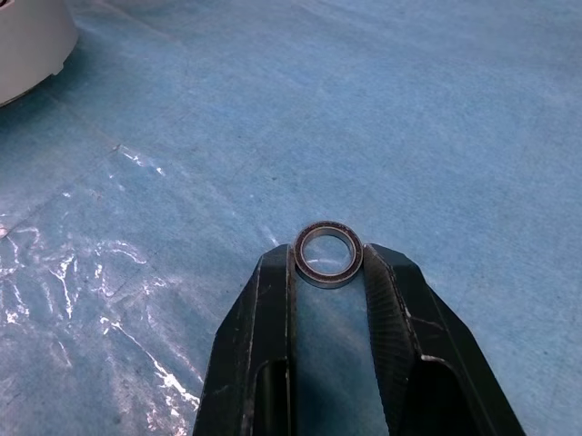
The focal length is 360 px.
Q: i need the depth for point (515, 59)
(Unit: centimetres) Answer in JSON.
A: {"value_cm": 16.6}
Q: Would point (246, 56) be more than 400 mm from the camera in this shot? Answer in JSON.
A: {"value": false}
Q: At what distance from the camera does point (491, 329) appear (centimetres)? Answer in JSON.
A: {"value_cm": 9.7}
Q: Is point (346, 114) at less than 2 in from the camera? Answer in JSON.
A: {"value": false}
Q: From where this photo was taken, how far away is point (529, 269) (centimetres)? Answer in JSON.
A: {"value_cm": 10.8}
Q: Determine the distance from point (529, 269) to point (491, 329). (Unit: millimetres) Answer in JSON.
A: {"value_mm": 26}
